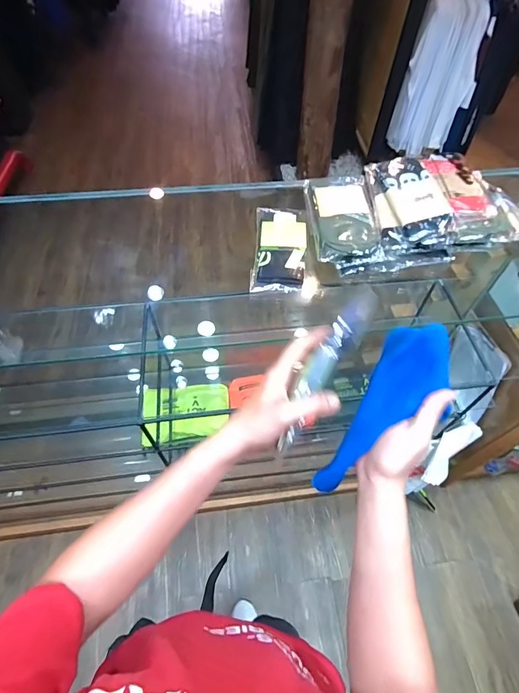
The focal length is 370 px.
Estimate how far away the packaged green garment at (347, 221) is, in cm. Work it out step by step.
Endpoints: (337, 180), (351, 262)
Physical size: about 14.8 cm
Size in the image = sqrt((351 - 337)^2 + (262 - 180)^2) = 83 px
Depth = focal length * physical size / size in the image = 370 * 14.8 / 83 = 66.0 cm
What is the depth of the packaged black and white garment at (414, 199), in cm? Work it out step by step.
Endpoints: (402, 157), (402, 253)
Physical size: about 16.7 cm
Size in the image = 253 - 157 = 96 px
Depth = focal length * physical size / size in the image = 370 * 16.7 / 96 = 64.4 cm
